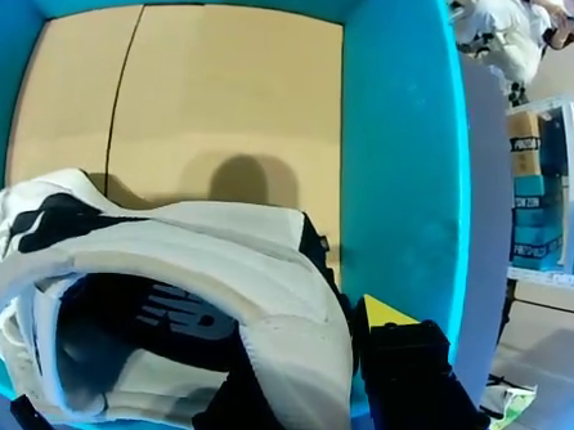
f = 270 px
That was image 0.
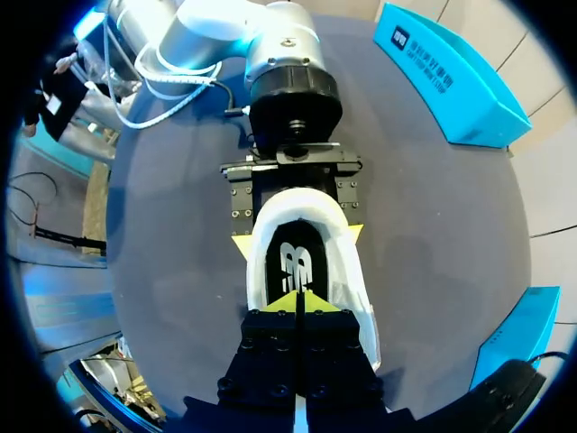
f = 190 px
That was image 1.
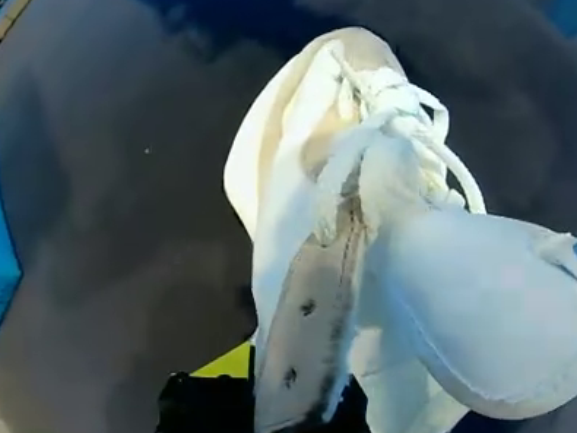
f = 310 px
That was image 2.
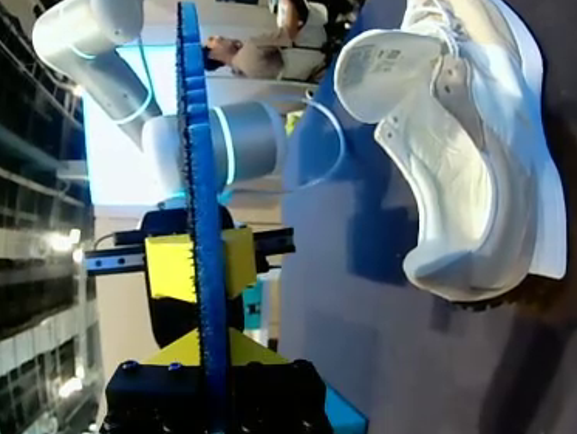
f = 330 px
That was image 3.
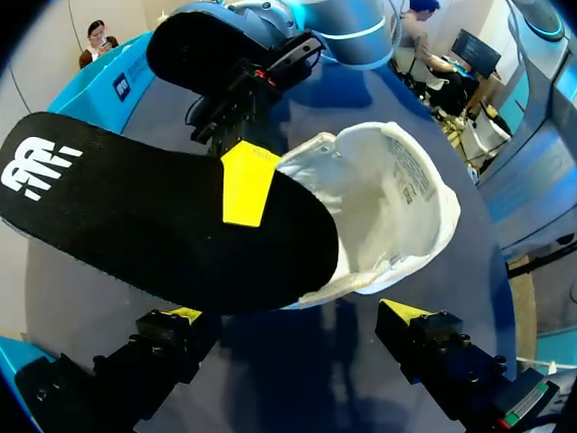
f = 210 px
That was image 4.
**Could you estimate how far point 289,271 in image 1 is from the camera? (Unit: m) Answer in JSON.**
{"answer_m": 0.159}

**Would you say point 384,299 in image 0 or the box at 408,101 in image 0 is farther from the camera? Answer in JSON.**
{"answer": "point 384,299 in image 0"}

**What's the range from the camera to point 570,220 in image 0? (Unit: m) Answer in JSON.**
{"answer_m": 0.580}

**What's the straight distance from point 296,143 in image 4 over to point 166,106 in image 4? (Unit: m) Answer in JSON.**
{"answer_m": 0.288}

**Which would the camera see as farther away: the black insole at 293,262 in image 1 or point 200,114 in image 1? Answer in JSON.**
{"answer": "point 200,114 in image 1"}

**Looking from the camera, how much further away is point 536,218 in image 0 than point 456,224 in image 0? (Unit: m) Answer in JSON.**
{"answer_m": 0.659}

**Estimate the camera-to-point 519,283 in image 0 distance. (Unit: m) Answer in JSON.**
{"answer_m": 1.302}

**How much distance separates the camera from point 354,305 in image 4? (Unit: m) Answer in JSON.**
{"answer_m": 0.193}

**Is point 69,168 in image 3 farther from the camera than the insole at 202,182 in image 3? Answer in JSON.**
{"answer": true}

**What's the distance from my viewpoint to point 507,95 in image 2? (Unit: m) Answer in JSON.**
{"answer_m": 0.191}

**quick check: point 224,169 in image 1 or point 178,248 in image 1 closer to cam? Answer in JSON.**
{"answer": "point 224,169 in image 1"}

